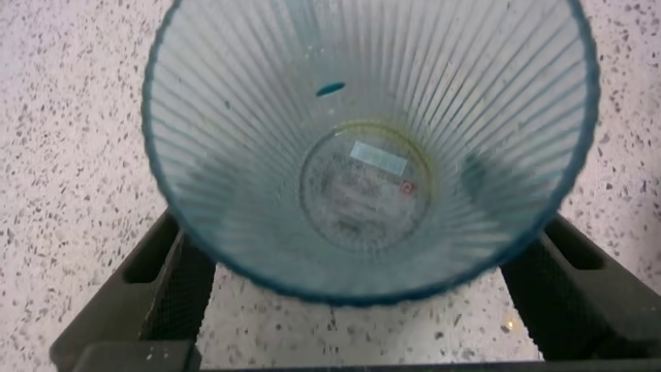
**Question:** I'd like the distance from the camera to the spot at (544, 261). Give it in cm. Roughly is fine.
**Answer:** around 9 centimetres

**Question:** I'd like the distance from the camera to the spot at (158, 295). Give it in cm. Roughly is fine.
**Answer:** around 7 centimetres

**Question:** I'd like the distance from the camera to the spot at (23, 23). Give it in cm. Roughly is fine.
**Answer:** around 22 centimetres

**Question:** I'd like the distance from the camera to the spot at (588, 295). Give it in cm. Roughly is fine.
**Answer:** around 7 centimetres

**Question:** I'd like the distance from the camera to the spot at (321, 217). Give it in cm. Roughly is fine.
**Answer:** around 16 centimetres

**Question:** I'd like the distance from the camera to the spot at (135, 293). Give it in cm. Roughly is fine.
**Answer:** around 7 centimetres

